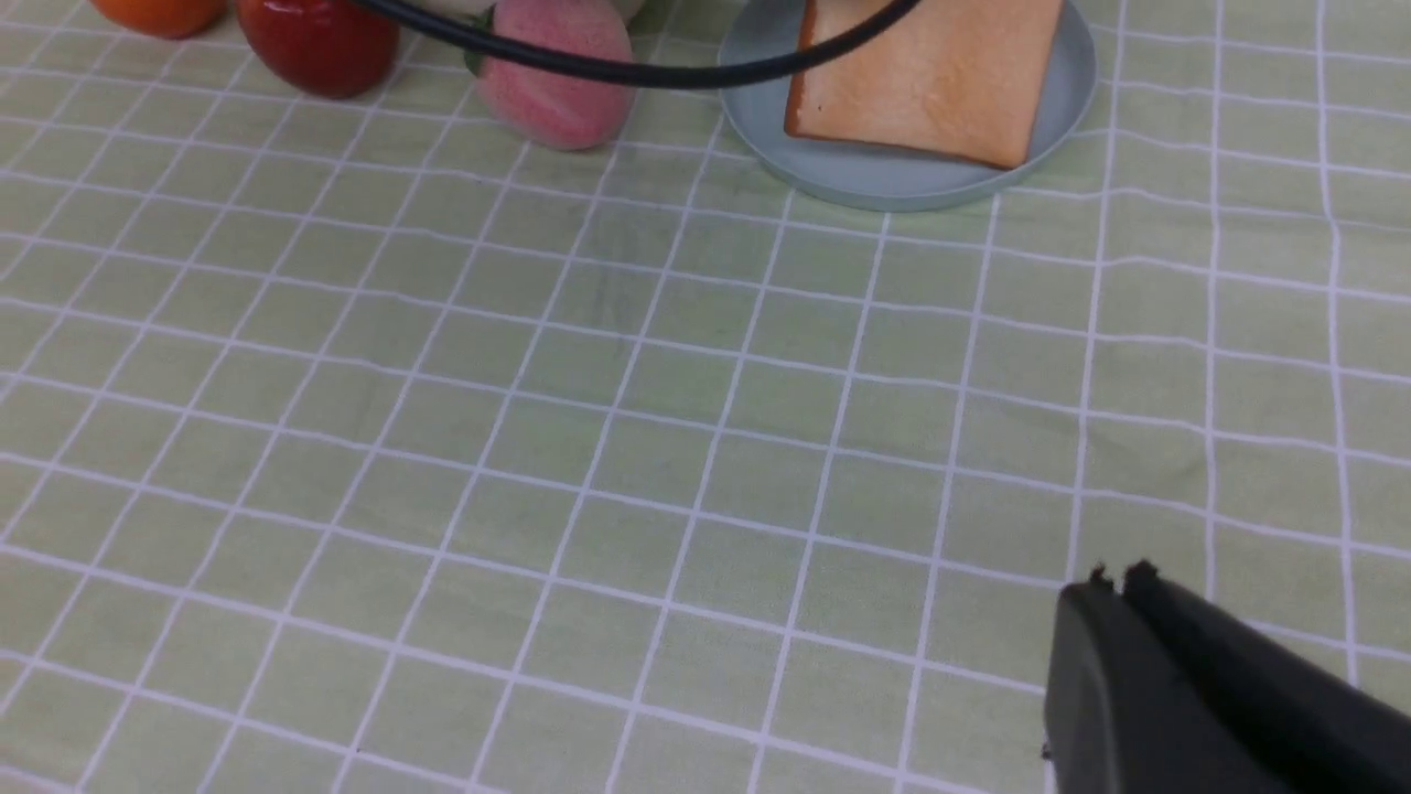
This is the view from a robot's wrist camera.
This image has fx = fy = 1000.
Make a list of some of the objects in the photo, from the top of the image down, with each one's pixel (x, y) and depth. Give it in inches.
red apple: [325, 49], 20.3 in
bread slice: [958, 78], 18.3 in
pink peach: [556, 111], 18.9 in
gray plate: [862, 176], 18.8 in

